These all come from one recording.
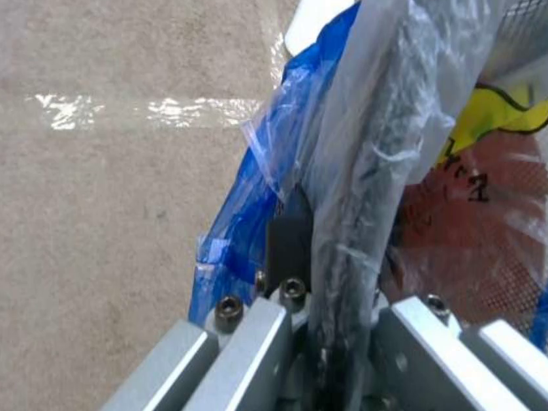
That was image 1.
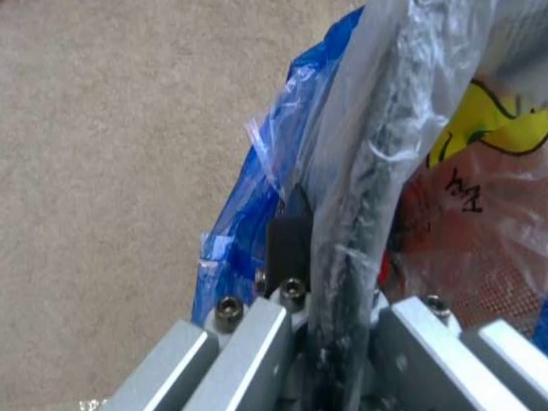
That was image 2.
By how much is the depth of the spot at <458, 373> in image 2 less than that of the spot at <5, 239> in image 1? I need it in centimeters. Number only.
31.1
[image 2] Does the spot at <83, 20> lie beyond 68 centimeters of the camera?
Nope
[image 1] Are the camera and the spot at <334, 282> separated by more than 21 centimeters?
Nope
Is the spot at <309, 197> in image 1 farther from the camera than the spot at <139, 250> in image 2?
Nope
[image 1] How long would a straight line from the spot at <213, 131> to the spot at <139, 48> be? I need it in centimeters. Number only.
15.6
